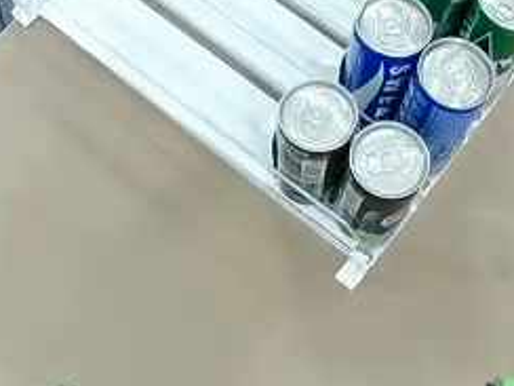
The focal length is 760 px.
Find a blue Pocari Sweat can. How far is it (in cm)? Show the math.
Location: (392, 32)
Opposite edges: (351, 40), (415, 68)
Size in pixels = √((415 - 351)² + (68 - 40)²) = 70 px
Actual size ≈ 4.6 cm
Depth = focal length · actual size / size in pixels = 760 · 4.6 / 70 = 49.9 cm
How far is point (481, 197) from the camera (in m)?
0.603
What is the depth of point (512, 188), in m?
0.607
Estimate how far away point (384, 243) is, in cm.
56.5
